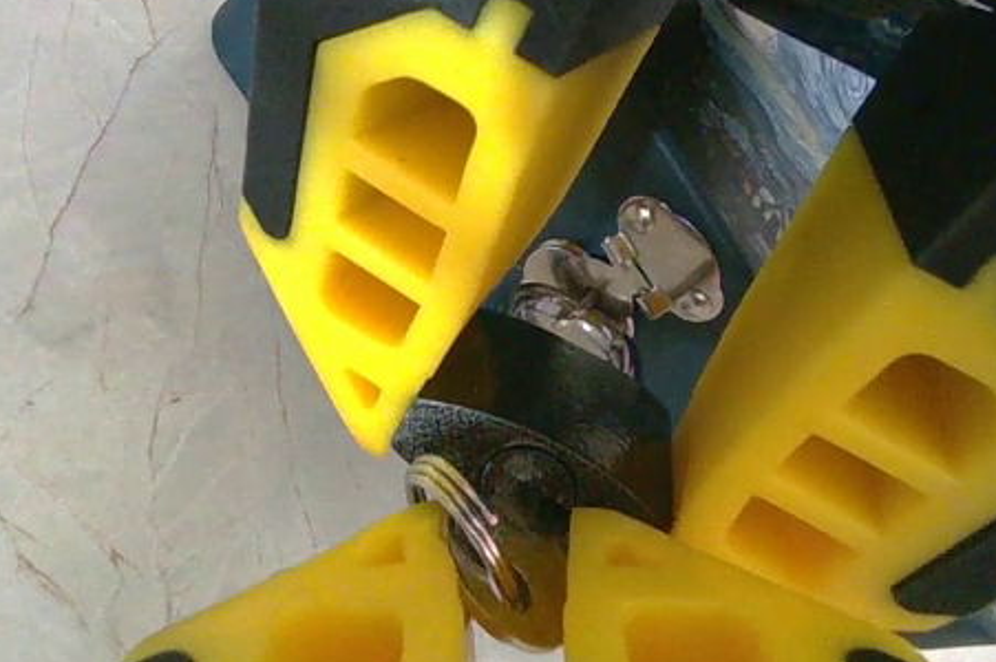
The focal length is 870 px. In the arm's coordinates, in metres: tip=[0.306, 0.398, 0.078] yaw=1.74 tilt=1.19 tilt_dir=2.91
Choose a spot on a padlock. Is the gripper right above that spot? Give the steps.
Padlock: pixel (546, 420)
Spot straight below the gripper: (515, 561)
Error right in the image ≈ -0.007 m (measured in the arm's xy plane; from this camera angle, the point appears right of the landing spot)
Error up in the image ≈ 0.011 m
Image right, in the arm's axes = (cos(yaw), sin(yaw)) = (cos(1.74), sin(1.74)) = (-0.168, 0.986)
Image up, in the arm's axes = (-sin(yaw), cos(yaw)) = (-0.986, -0.168)
Move = error right · image right + error up · image up = -0.007 · (-0.168, 0.986) + 0.011 · (-0.986, -0.168) = (-0.010, -0.009) m
New position = tip + move = (0.306, 0.398) + (-0.010, -0.009) = (0.296, 0.389) m
Length of the move = √((-0.010)² + (-0.009)²) = 0.013 m
Lined up (within 0.02 m)? 0.013 < 0.02, so yes
